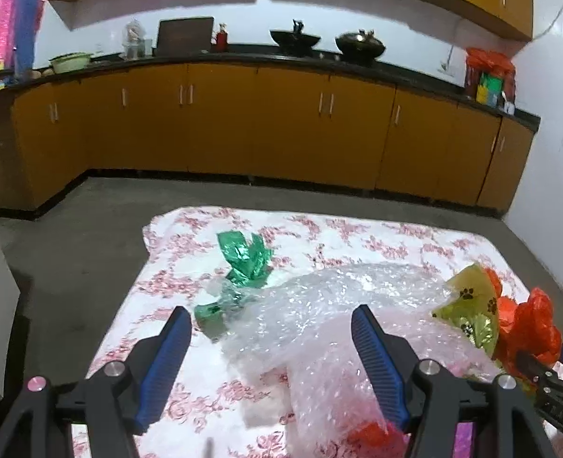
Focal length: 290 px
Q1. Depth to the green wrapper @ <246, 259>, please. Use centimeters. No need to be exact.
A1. 27 centimetres

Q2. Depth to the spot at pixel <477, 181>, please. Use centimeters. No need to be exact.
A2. 162 centimetres

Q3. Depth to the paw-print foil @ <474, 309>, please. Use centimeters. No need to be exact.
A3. 23 centimetres

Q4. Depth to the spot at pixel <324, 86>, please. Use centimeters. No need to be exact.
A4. 139 centimetres

